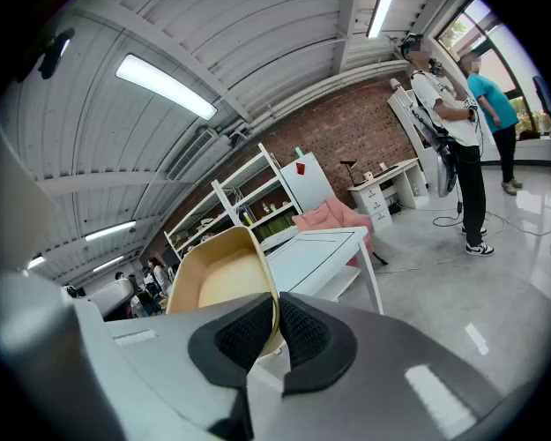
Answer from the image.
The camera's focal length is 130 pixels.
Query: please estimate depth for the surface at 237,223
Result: 2.26 meters
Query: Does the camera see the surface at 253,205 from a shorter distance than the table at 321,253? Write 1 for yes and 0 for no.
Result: 0
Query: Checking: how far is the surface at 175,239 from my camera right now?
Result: 2.94 meters
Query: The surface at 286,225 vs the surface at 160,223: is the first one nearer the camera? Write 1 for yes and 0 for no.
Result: 1
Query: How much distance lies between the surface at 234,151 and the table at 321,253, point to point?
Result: 2.81 meters
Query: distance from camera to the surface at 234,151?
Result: 2.61 meters
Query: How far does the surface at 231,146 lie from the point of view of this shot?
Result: 2.53 meters
